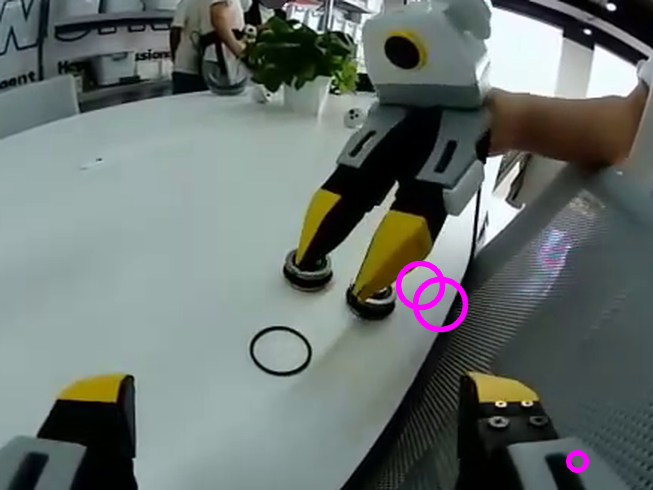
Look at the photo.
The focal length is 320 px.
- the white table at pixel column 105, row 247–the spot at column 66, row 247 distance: 5.2 centimetres
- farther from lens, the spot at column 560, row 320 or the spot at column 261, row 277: The spot at column 261, row 277
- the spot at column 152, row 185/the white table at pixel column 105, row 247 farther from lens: The spot at column 152, row 185
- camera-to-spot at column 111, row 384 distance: 8.3 centimetres
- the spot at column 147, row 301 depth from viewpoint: 22.9 centimetres
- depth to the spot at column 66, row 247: 25.8 centimetres
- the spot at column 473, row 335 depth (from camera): 27.4 centimetres
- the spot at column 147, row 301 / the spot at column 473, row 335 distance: 29.5 centimetres
